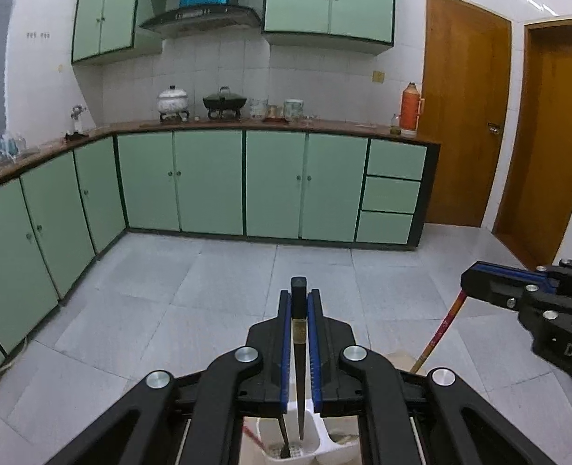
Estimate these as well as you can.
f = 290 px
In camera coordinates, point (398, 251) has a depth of 1.9 meters.
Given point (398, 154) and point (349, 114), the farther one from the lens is point (349, 114).
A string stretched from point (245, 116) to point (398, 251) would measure 1.4 meters.
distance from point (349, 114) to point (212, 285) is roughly 1.6 meters
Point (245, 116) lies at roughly 1.8 meters from the camera.
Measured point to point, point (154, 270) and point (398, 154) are 1.6 meters apart.
